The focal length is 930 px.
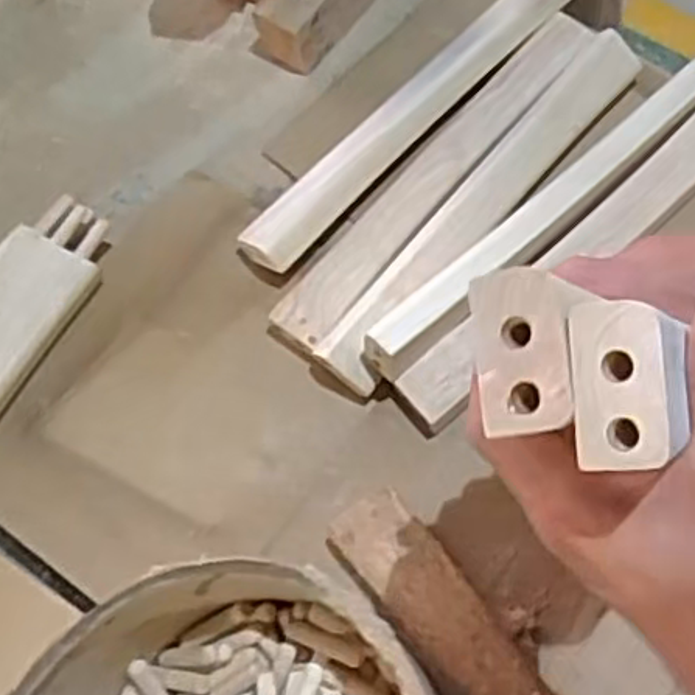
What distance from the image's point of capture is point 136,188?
80.0 centimetres

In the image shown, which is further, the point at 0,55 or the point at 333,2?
the point at 0,55

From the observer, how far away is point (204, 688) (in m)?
0.571

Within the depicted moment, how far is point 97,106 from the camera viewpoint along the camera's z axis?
2.721ft

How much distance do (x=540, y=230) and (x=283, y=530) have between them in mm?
279

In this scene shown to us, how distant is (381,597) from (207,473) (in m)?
0.159

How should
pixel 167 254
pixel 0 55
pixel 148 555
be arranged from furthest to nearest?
pixel 0 55, pixel 167 254, pixel 148 555

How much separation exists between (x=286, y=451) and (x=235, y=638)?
163 mm

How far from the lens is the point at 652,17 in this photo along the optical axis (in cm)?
151.6

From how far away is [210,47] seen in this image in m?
0.834

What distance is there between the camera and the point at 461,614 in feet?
2.018

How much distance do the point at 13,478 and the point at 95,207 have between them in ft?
0.714

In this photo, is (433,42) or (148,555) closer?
(148,555)

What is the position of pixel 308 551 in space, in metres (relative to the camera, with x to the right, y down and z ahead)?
(-0.021, 0.137, 0.682)

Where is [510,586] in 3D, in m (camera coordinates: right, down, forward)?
(0.111, 0.157, 0.634)

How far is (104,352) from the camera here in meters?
0.746

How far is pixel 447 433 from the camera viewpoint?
2.220 feet

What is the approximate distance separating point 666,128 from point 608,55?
93 mm

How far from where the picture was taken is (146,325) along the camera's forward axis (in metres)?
0.743

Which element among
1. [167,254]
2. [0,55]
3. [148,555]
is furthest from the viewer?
[0,55]

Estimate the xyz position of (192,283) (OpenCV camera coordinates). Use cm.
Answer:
(-11.3, -5.2, 74.4)

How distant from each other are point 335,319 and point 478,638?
9.45 inches

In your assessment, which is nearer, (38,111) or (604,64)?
(604,64)
